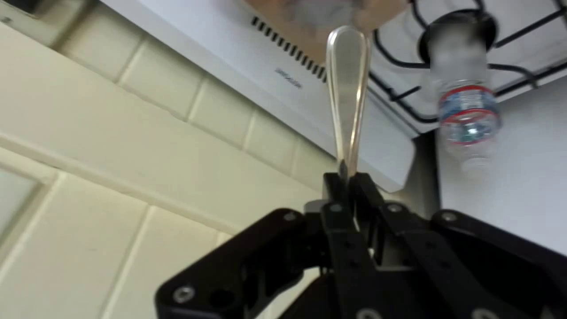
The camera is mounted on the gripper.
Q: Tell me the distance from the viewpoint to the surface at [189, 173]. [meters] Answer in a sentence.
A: Relative to the camera, the surface at [189, 173] sits at a depth of 0.370 m.
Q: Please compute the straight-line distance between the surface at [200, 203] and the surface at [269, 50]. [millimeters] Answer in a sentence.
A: distance from the surface at [200, 203] to the surface at [269, 50] is roughly 212 mm
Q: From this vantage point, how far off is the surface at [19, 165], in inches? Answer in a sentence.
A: From where the picture was taken, the surface at [19, 165] is about 11.4 in away.
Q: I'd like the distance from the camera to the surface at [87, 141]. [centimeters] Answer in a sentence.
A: The camera is separated from the surface at [87, 141] by 31.7 cm.
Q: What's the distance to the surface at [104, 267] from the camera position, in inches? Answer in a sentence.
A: Seen from the camera, the surface at [104, 267] lies at a depth of 12.2 in.
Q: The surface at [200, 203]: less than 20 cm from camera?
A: no
